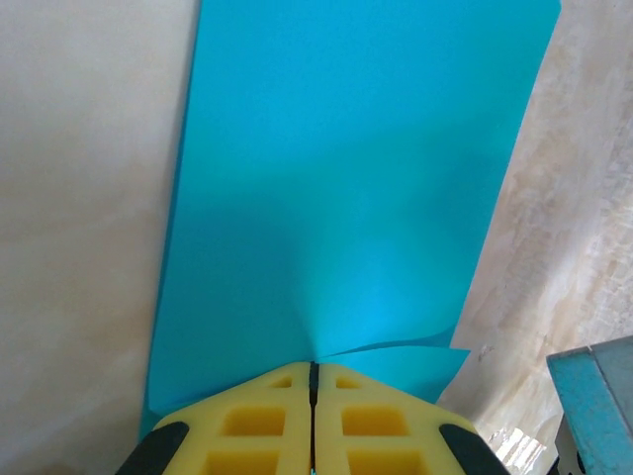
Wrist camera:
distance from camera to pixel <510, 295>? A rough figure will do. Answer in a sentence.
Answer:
I'd estimate 163 millimetres.
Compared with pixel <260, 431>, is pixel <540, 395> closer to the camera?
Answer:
No
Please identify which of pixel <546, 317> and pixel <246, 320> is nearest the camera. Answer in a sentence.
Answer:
It looks like pixel <246, 320> is nearer.
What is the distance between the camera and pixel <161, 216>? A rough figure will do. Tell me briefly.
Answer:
Around 62 millimetres.
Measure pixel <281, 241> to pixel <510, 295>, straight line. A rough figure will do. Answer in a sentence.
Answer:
They're about 126 millimetres apart.
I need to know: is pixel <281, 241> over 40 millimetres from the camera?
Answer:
Yes
